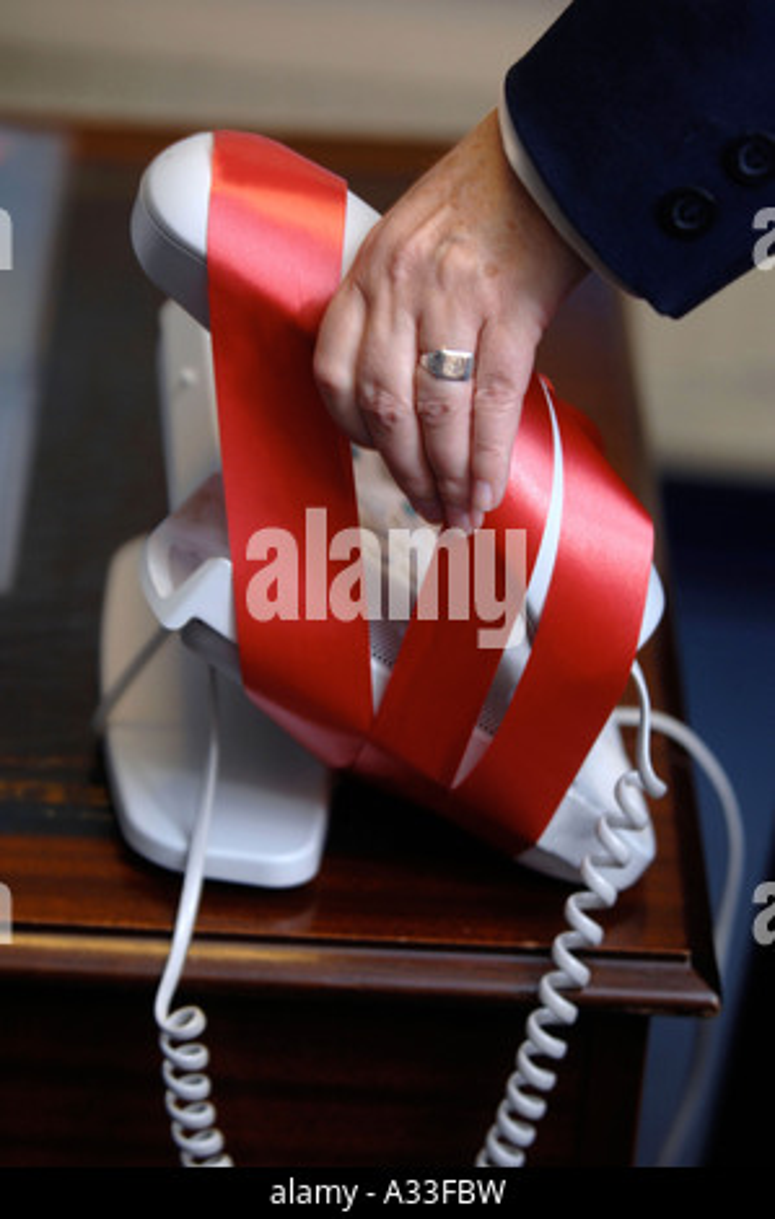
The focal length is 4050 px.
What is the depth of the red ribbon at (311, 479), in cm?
139.5
